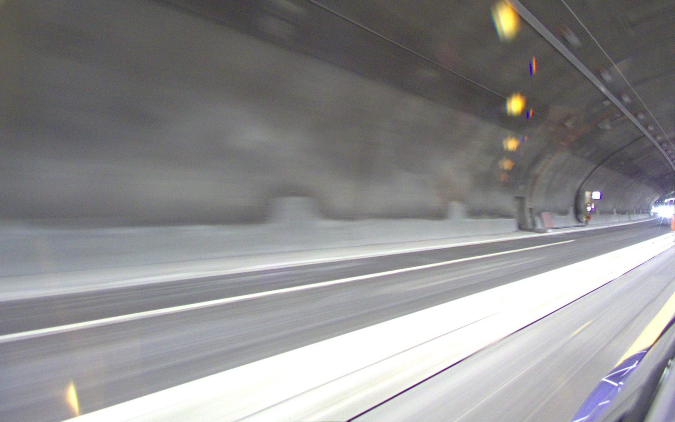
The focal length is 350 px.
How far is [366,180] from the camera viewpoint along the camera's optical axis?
43.4 feet

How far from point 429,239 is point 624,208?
1858 inches

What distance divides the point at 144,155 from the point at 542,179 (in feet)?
82.2

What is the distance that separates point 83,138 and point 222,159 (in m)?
3.11

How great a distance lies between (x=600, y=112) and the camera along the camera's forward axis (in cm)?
2060

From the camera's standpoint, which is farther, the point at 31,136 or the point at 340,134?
the point at 340,134

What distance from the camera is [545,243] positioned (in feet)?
49.1

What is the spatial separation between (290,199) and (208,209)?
2.64m

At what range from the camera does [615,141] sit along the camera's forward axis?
2682 cm

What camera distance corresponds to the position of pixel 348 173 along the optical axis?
12562 mm

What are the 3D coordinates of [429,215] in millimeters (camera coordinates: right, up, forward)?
(4367, -351, 15869)

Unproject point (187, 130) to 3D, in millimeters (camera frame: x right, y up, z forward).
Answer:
(-3657, 1853, 8785)

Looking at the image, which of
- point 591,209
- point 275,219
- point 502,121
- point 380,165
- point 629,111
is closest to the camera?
point 275,219

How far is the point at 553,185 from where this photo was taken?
26.3 metres

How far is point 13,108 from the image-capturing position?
21.9 ft

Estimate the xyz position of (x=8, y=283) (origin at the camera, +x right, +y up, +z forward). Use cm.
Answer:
(-562, -128, 605)

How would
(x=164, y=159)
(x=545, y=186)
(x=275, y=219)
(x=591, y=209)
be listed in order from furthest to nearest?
(x=591, y=209) → (x=545, y=186) → (x=275, y=219) → (x=164, y=159)

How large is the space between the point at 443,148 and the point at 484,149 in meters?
3.55

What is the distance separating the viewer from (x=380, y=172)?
13.6 meters

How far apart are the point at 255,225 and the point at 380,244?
194 inches

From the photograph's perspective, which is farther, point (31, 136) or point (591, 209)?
point (591, 209)

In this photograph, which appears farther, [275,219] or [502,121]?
[502,121]

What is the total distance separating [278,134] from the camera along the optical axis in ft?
34.1
